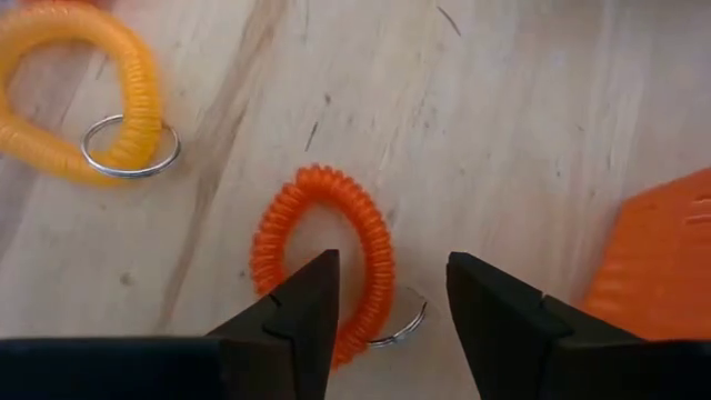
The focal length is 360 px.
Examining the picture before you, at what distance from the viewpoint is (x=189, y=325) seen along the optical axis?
0.347 ft

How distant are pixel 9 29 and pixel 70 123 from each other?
0.028 meters

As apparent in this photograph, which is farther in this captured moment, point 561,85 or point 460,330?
point 561,85

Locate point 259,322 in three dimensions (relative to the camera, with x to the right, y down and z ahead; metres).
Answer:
(-0.017, 0.021, 0.062)

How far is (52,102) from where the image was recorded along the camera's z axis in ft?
0.341

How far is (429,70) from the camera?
4.91 inches

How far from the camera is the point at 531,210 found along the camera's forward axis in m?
0.127

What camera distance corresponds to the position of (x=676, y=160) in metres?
0.138

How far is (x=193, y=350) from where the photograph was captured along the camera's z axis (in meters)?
0.034

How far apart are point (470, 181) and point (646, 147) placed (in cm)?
7.5

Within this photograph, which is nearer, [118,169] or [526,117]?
[118,169]

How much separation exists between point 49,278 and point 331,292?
82 millimetres

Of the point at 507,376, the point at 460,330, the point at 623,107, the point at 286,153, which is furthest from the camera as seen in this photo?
the point at 623,107

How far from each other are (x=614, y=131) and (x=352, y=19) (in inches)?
4.19

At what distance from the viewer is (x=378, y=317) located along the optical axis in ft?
0.343

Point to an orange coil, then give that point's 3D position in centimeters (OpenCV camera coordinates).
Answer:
[379,258], at (0.6, 1.7, 10.6)

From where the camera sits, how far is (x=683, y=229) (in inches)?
3.84

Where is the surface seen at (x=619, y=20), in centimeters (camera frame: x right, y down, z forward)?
(10.4, -7.2, 14.1)
